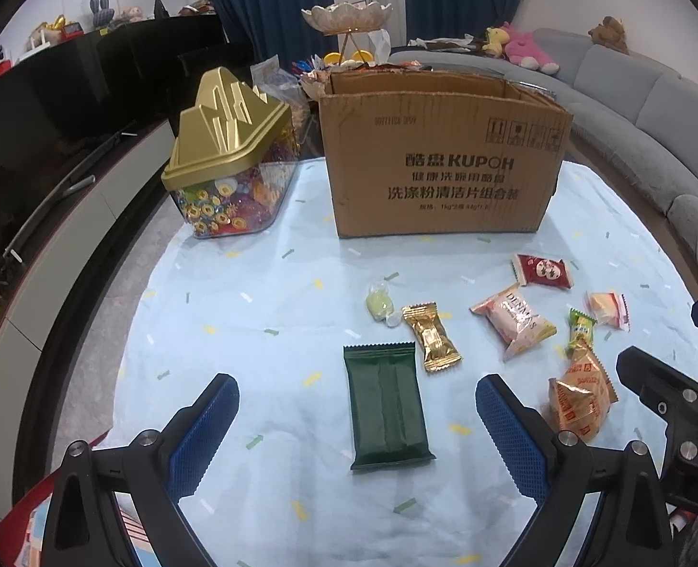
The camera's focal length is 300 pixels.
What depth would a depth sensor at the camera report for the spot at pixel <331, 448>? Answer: ~17.4 centimeters
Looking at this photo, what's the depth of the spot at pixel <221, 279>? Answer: ~28.7 centimeters
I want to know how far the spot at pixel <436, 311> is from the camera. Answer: ~23.2 centimeters
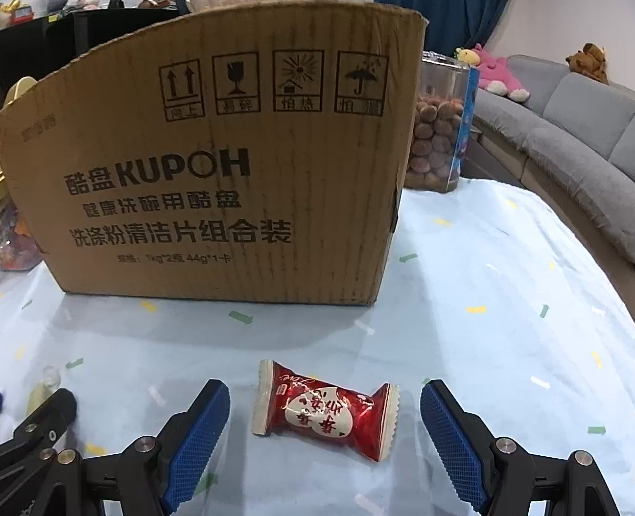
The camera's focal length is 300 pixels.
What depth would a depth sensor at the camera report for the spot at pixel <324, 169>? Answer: ~11.5 centimeters
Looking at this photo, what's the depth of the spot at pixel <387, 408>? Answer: ~11.2 centimeters
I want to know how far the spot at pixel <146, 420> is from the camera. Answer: ~11.3 centimeters
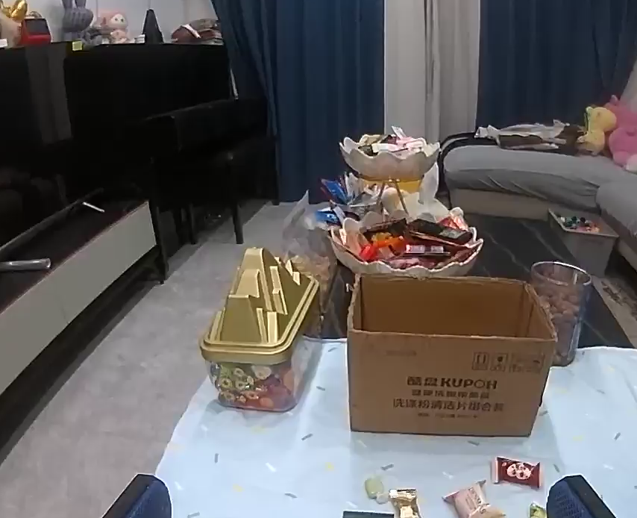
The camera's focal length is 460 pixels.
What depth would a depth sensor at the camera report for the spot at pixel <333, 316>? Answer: ~81.4 centimeters
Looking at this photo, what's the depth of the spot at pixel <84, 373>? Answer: ~139.8 centimeters
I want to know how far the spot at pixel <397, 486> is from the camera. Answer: ~45.5 centimeters
